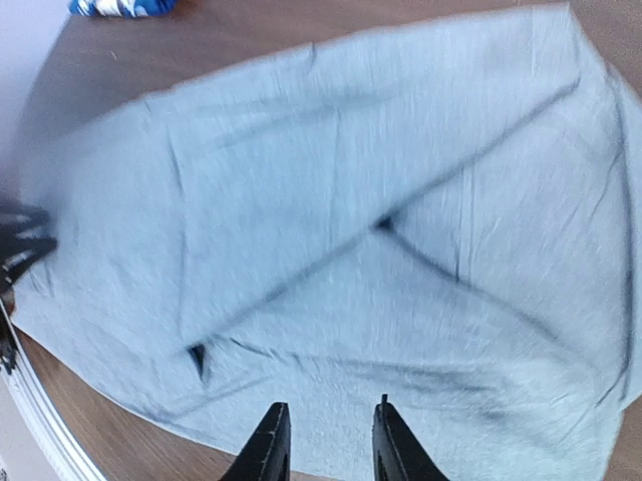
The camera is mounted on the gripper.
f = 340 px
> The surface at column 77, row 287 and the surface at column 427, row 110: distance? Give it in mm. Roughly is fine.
About 324 mm.
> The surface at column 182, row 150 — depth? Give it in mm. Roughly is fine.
About 232 mm.
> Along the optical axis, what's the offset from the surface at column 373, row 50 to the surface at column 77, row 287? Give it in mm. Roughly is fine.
About 71 mm.
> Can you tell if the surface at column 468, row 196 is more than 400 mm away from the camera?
No.
